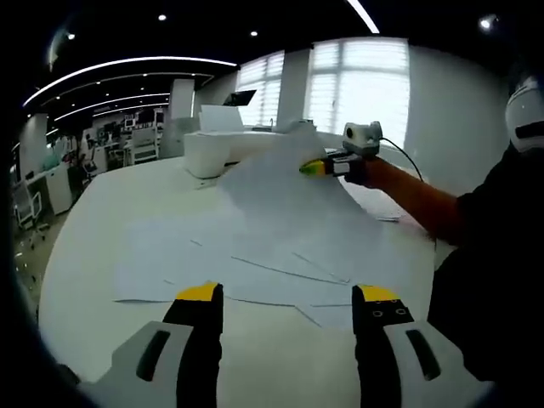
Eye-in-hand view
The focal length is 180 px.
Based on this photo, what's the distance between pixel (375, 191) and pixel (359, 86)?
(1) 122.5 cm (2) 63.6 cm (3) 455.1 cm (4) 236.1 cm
4
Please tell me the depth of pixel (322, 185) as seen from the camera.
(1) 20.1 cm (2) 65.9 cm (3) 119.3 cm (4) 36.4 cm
4
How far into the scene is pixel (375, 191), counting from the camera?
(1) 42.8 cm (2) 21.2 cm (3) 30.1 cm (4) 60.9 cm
4
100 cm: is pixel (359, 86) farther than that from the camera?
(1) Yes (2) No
1
